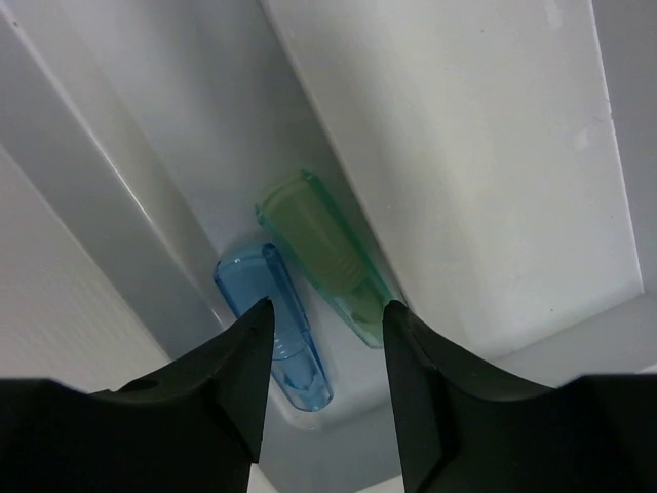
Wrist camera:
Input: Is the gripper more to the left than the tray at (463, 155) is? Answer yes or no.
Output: yes
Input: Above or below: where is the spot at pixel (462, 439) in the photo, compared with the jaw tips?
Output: below
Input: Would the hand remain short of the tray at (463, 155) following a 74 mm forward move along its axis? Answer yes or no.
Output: no
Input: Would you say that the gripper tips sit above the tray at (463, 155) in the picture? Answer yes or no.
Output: no
